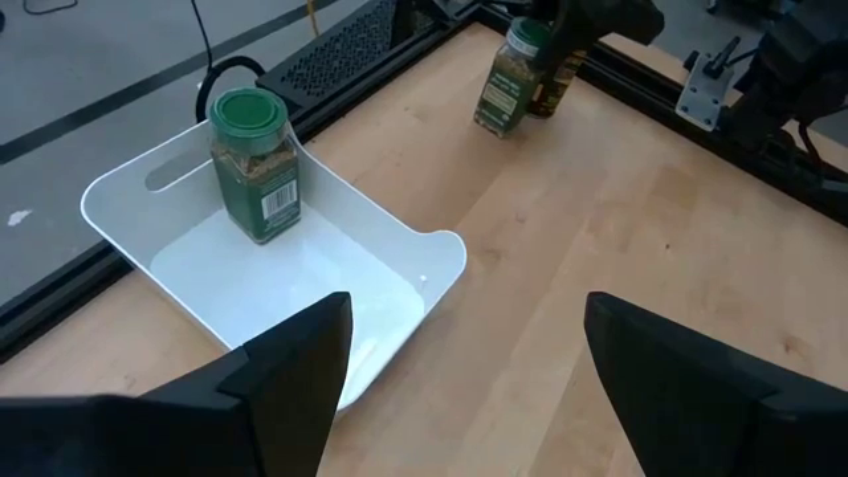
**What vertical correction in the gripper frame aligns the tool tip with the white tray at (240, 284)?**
3.0 in down.

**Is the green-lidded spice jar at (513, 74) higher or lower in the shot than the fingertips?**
Higher.

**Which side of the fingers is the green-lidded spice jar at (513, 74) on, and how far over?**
2.7 in to the right.

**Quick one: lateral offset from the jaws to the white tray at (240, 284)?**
5.7 in to the left.

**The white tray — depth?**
12.0 in.

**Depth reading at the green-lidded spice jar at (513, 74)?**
15.4 in.

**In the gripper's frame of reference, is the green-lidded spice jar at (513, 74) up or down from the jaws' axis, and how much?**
2.6 in up.

